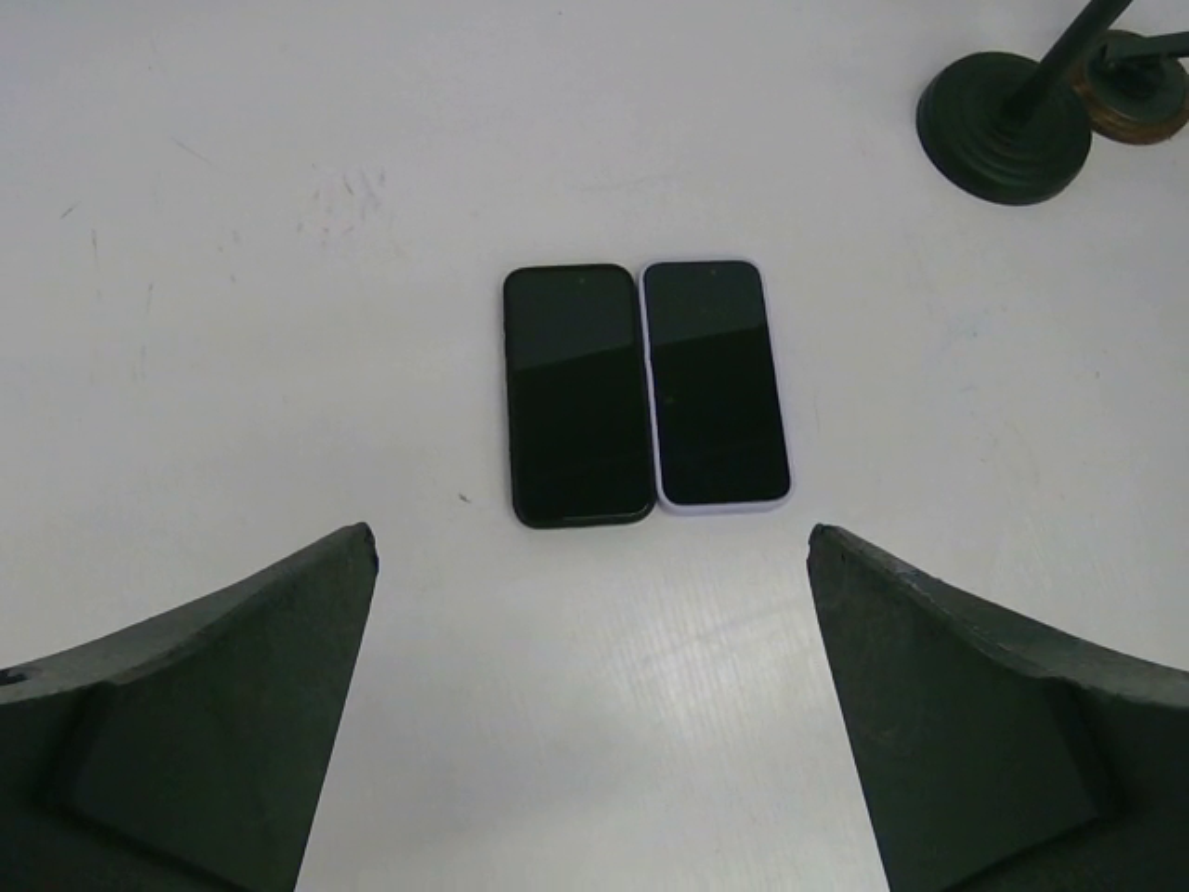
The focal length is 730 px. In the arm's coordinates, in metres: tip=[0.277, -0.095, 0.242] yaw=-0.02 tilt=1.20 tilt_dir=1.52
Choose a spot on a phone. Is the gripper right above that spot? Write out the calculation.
Phone: at (580, 432)
Where the gripper would land: (562, 633)
Offset right in the picture ≈ 0.008 m
Offset up in the picture ≈ 0.104 m
Picture right, in the arm's axes = (cos(yaw), sin(yaw)) = (cos(-0.02), sin(-0.02)) = (1.000, -0.020)
Picture up, in the arm's axes = (-sin(yaw), cos(yaw)) = (0.020, 1.000)
Move = offset right × picture right + offset up × picture up = 0.008 × (1.000, -0.020) + 0.104 × (0.020, 1.000) = (0.010, 0.104) m
New position = tip + move = (0.277, -0.095) + (0.010, 0.104) = (0.287, 0.009) m
Distance to move = √(0.010² + 0.104²) = 0.104 m
Lined up (within 0.02 m)? 0.104 ≥ 0.02, so no
